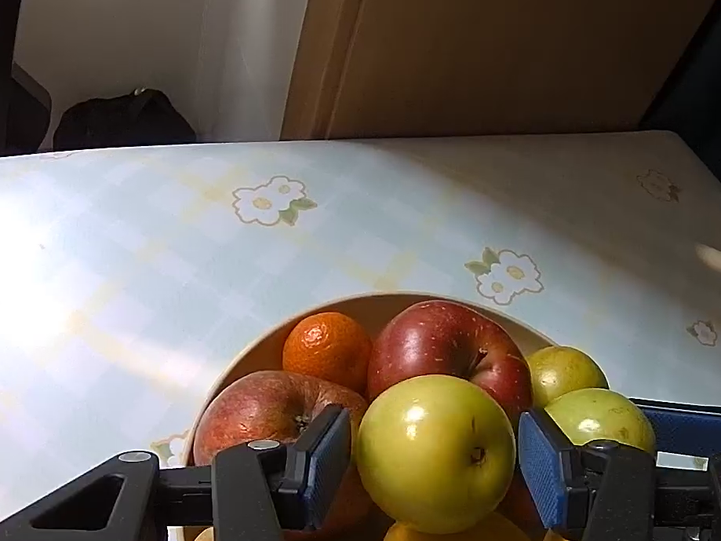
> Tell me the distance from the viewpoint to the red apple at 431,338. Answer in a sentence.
From the viewpoint of this photo, the red apple at 431,338 is 19.2 centimeters away.
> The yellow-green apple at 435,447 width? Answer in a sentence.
The yellow-green apple at 435,447 has a width of 4.0 centimeters.
